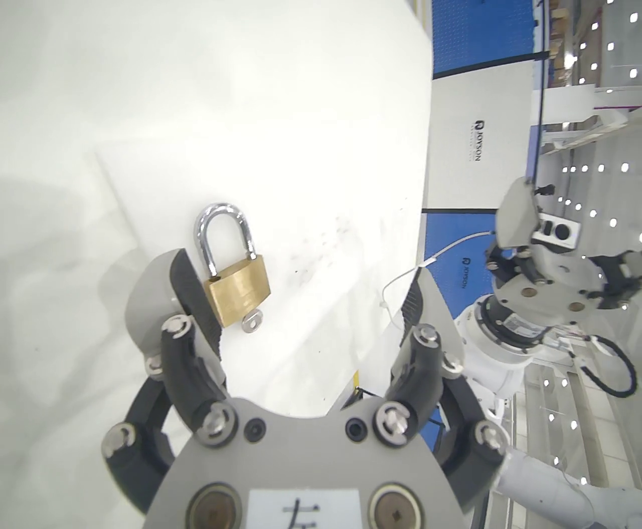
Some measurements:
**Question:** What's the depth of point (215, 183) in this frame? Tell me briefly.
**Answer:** It's about 0.150 m away.

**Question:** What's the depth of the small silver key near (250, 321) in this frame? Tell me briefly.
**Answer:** It's about 0.187 m away.

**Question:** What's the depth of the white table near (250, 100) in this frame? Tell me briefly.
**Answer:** It's about 0.157 m away.

